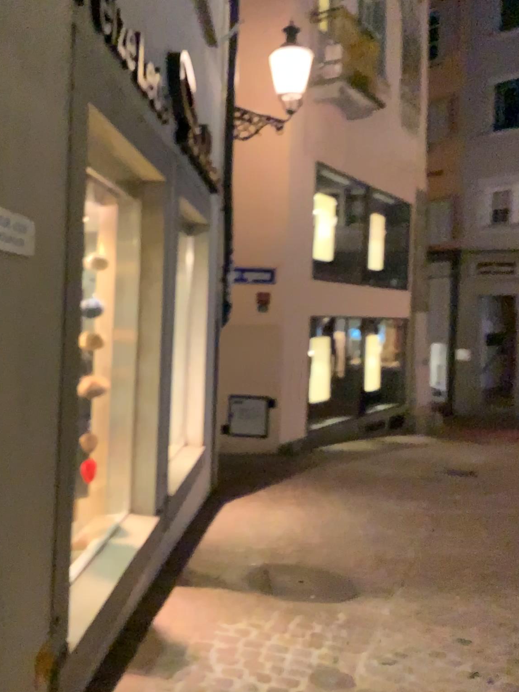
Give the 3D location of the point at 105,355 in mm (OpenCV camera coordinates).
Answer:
(-850, 50, 4010)

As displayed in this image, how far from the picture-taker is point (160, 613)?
3.63m

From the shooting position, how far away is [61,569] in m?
2.39

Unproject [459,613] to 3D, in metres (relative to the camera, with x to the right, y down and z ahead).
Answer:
(1.02, 1.37, 3.86)

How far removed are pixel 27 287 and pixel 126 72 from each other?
1.22 meters

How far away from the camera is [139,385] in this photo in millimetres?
4234

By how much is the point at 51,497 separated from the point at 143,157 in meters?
1.73

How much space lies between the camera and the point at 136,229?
4008mm

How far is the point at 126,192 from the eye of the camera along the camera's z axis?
3974 mm

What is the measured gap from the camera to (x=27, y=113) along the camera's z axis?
1.84m

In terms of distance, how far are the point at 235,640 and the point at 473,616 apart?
126 centimetres

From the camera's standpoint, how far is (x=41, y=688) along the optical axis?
223 centimetres

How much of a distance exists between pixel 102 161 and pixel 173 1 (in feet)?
3.52

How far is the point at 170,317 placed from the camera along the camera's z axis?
419 cm

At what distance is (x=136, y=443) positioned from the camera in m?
4.33

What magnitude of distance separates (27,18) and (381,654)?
291 centimetres

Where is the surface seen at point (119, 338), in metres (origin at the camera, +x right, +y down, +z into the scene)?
(-0.80, -0.05, 4.12)
